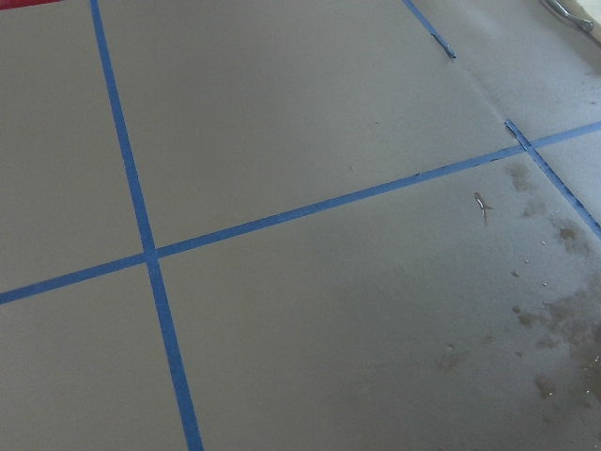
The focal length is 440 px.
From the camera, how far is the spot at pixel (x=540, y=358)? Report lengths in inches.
Close to 13.8 in.
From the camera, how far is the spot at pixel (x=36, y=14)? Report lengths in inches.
Close to 21.2 in.
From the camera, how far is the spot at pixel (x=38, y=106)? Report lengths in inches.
Close to 18.1 in.
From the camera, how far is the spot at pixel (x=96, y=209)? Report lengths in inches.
Close to 15.7 in.
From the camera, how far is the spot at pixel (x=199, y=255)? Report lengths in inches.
Close to 15.0 in.
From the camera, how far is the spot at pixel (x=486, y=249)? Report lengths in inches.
Close to 15.8 in.
